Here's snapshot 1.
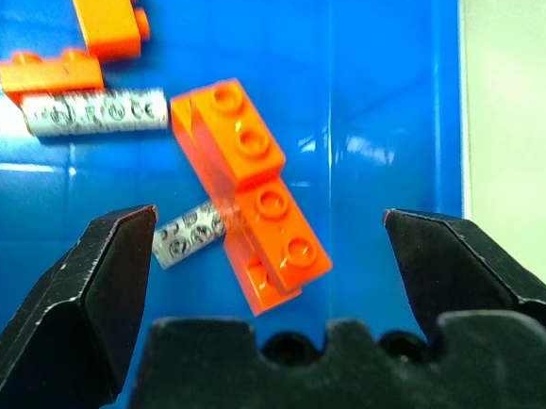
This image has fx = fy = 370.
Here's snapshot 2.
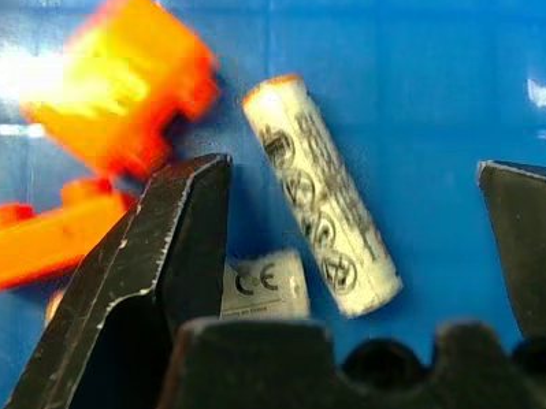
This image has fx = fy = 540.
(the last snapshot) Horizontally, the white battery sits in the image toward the right.
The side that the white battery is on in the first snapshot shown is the left.
